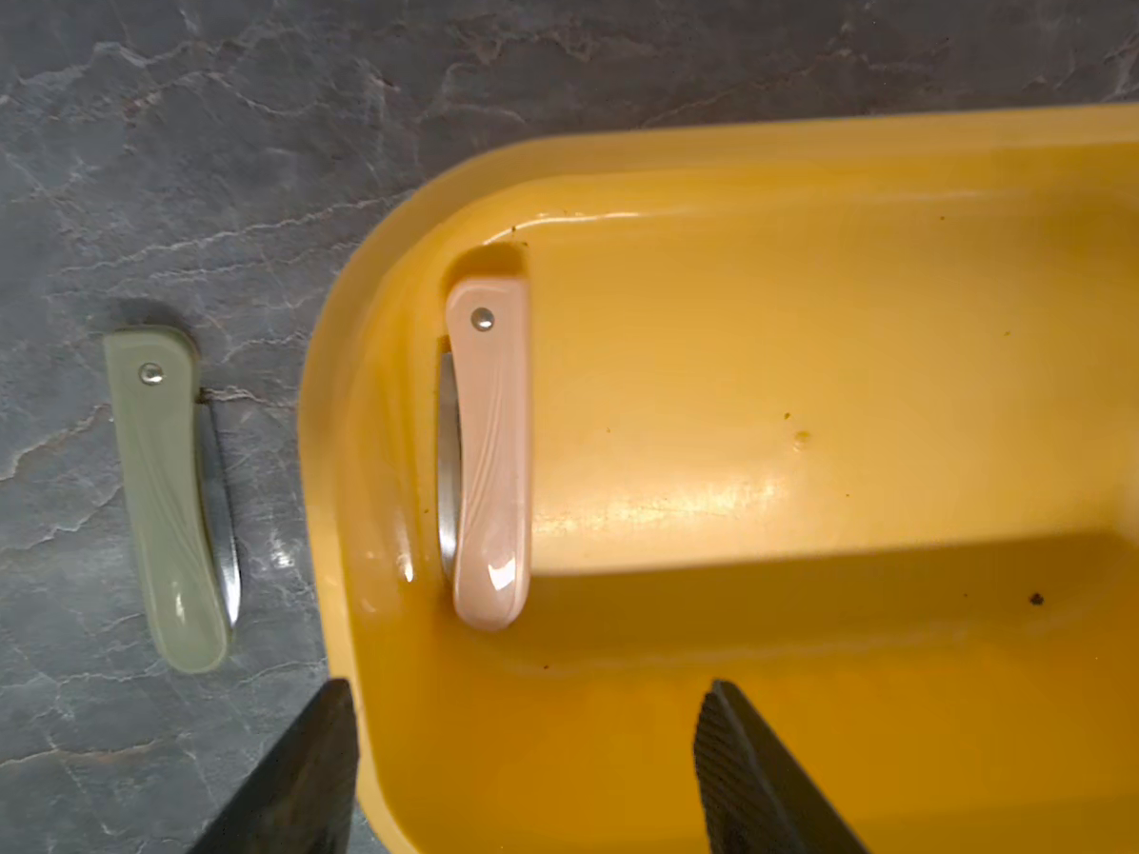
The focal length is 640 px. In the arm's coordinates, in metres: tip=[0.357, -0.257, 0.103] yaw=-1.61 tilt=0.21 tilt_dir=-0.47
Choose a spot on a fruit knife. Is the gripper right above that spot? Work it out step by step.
Fruit knife: at (489, 463)
Going straight down, the gripper lands at: (488, 470)
Error right in the image: about 0.000 m
Error up in the image: about 0.001 m
Image right, in the arm's axes = (cos(yaw), sin(yaw)) = (cos(-1.61), sin(-1.61)) = (-0.039, -0.999)
Image up, in the arm's axes = (-sin(yaw), cos(yaw)) = (0.999, -0.039)
Move = error right * image right + error up * image up = 0.000 * (-0.039, -0.999) + 0.001 * (0.999, -0.039) = (0.001, 0.000) m
New position = tip + move = (0.357, -0.257) + (0.001, 0.000) = (0.358, -0.257) m
Length of the move = sqrt(0.001^2 + 0.000^2) = 0.001 m
Lined up (within 0.02 m)? 0.001 < 0.02, so yes
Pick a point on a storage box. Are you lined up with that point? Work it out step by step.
Storage box: at (578, 779)
Going straight down, the gripper lands at: (488, 470)
Error right in the image: about 0.020 m
Error up in the image: about -0.064 m
Image right, in the arm's axes = (cos(yaw), sin(yaw)) = (cos(-1.61), sin(-1.61)) = (-0.039, -0.999)
Image up, in the arm's axes = (-sin(yaw), cos(yaw)) = (0.999, -0.039)
Move = error right * image right + error up * image up = 0.020 * (-0.039, -0.999) + (-0.064) * (0.999, -0.039) = (-0.065, -0.017) m
New position = tip + move = (0.357, -0.257) + (-0.065, -0.017) = (0.292, -0.274) m
Length of the move = sqrt((-0.065)^2 + (-0.017)^2) = 0.067 m
Lined up (within 0.02 m)? 0.067 >= 0.02, so no
